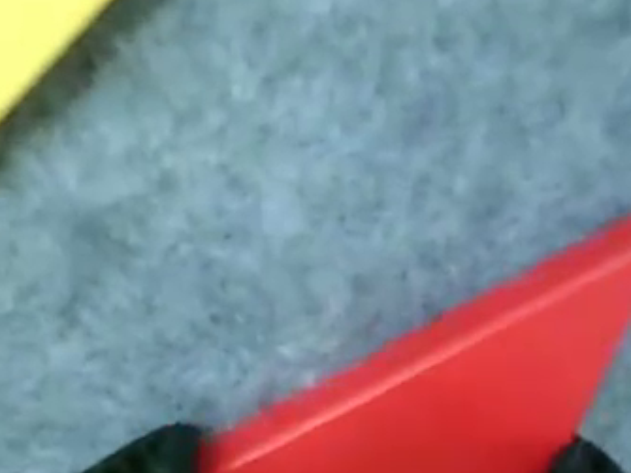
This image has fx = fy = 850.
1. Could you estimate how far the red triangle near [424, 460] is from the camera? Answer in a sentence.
It's 0.111m away.
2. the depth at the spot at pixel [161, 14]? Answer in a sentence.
It's roughly 0.095m from the lens.
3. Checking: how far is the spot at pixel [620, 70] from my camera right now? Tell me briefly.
0.104m.
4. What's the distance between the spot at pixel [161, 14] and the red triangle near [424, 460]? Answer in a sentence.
The distance is about 0.064m.
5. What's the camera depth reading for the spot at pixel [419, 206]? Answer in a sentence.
It's about 0.108m away.
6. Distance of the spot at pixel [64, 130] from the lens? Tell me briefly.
Around 0.098m.
